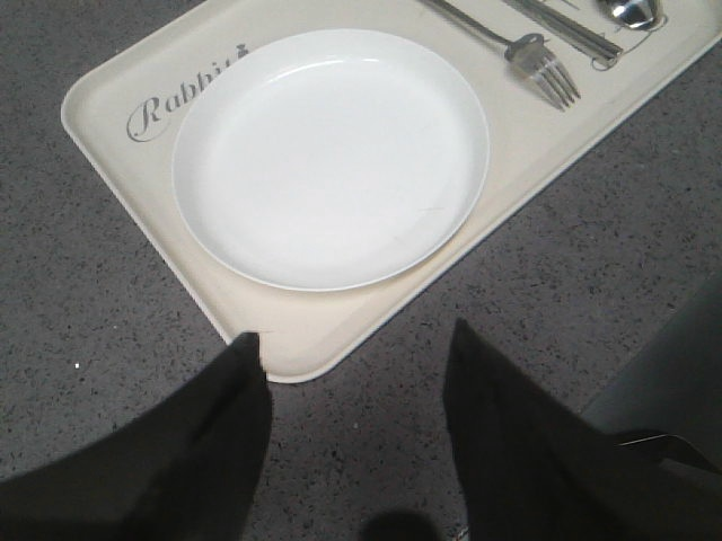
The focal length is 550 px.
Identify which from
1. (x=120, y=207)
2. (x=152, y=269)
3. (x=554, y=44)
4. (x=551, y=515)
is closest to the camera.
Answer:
(x=551, y=515)

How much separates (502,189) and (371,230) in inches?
3.14

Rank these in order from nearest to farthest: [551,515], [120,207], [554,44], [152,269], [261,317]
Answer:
[551,515] → [261,317] → [152,269] → [120,207] → [554,44]

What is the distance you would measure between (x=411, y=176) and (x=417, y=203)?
0.064 feet

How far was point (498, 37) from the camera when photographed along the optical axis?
373 mm

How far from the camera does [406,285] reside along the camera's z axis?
29.7cm

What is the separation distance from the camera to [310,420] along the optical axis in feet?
0.89

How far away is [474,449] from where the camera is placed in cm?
10.3

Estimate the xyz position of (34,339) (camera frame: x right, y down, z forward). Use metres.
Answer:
(-0.179, 0.052, 0.305)

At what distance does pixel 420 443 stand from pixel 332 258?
0.353 feet

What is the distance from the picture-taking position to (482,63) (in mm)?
366

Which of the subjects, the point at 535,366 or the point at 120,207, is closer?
the point at 535,366

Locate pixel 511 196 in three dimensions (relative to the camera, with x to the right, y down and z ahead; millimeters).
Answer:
(86, -28, 318)

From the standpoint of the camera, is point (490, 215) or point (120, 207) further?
point (120, 207)

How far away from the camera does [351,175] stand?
0.33 m

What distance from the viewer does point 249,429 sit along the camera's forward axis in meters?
0.10

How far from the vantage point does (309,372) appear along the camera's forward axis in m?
0.28

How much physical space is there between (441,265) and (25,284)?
239 millimetres

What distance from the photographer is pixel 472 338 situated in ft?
0.37

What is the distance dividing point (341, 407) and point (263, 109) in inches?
7.83

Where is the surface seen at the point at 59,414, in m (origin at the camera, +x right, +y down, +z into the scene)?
(-0.155, 0.086, 0.285)

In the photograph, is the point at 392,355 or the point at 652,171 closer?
the point at 392,355

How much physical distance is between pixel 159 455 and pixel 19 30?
1.538 feet
